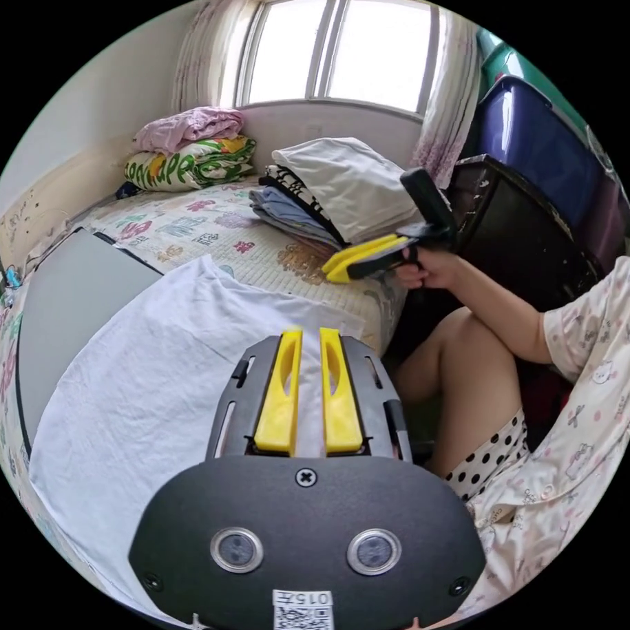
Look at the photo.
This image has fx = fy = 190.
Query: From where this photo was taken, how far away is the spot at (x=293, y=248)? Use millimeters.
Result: 634 mm, roughly.
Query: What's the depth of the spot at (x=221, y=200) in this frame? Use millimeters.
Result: That's 978 mm.
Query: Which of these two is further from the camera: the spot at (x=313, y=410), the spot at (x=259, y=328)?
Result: That's the spot at (x=259, y=328).
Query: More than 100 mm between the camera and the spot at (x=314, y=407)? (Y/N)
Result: Y
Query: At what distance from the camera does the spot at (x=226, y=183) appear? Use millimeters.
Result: 1352 mm or so.
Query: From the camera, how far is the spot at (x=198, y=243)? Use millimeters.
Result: Around 596 mm.
